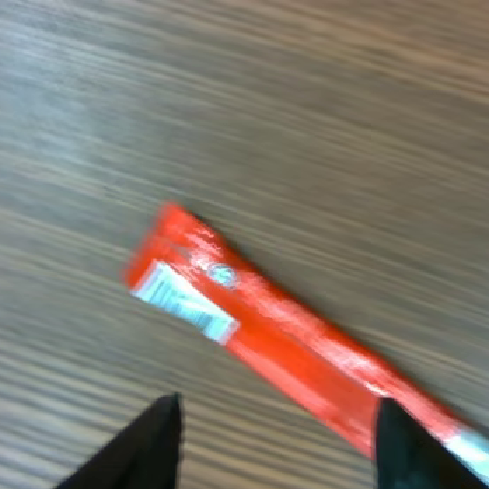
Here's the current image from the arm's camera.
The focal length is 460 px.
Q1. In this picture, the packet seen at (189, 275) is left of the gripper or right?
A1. Left.

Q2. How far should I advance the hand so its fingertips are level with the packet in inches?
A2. Roughly 2.8 inches.

